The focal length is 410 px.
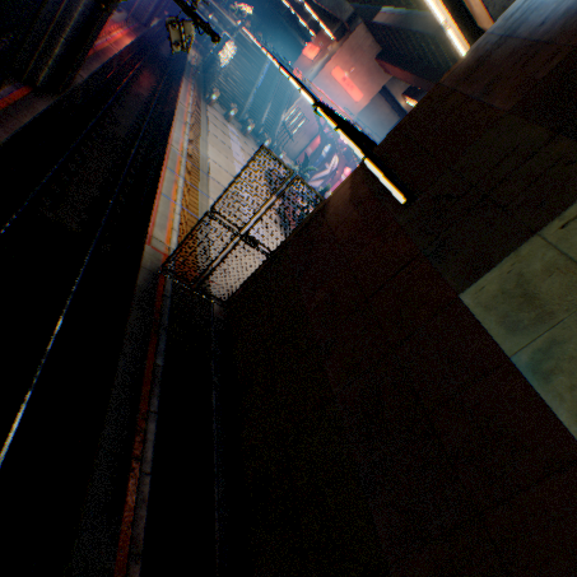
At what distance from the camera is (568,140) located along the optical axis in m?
6.85

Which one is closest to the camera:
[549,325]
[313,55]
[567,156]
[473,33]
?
[549,325]

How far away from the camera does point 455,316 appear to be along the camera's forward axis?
6.78 m

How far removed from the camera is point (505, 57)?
9262 mm

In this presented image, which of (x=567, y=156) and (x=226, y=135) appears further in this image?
(x=226, y=135)

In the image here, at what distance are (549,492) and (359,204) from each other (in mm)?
7740

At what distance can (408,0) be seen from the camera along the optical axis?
28210 mm

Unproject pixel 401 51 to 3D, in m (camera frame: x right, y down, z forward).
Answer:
(10.95, -22.70, 39.55)

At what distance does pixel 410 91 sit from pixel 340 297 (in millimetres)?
45374

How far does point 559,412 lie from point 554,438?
34cm

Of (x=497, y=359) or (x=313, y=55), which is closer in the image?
(x=497, y=359)

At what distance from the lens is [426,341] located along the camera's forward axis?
6964 mm

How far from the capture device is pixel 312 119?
47.4 meters

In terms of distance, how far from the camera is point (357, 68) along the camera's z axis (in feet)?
148

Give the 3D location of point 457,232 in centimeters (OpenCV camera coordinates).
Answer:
(322, -106, 768)

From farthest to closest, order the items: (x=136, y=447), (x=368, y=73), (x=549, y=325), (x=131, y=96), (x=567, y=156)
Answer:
(x=368, y=73) → (x=131, y=96) → (x=136, y=447) → (x=567, y=156) → (x=549, y=325)

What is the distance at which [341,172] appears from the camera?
3612 centimetres

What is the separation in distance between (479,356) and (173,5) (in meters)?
83.2

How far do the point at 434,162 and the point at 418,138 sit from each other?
1.34 m

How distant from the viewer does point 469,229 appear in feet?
24.6

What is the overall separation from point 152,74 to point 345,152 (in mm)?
18545

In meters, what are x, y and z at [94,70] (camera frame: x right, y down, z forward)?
(-9.86, -11.12, 21.31)

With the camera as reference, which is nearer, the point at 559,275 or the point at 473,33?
the point at 559,275
